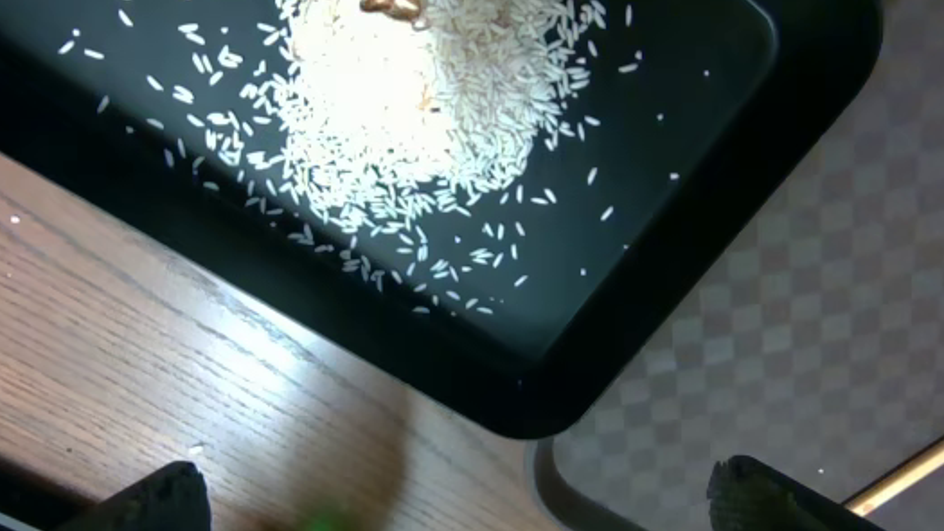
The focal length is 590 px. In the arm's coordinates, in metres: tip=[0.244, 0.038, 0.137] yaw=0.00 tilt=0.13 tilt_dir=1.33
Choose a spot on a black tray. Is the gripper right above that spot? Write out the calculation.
Black tray: at (757, 38)
Where the gripper would land: (443, 248)
Offset right in the image ≈ 0.112 m
Offset up in the image ≈ 0.079 m
Image right, in the arm's axes = (cos(yaw), sin(yaw)) = (cos(0.00), sin(0.00)) = (1.000, 0.000)
Image up, in the arm's axes = (-sin(yaw), cos(yaw)) = (0.000, 1.000)
Move = offset right × image right + offset up × image up = 0.112 × (1.000, 0.000) + 0.079 × (0.000, 1.000) = (0.112, 0.079) m
Target = tip + move = (0.244, 0.038) + (0.112, 0.079) = (0.356, 0.117) m
Length of the move = √(0.112² + 0.079²) = 0.137 m
Lined up (within 0.02 m)? 0.137 ≥ 0.02, so no
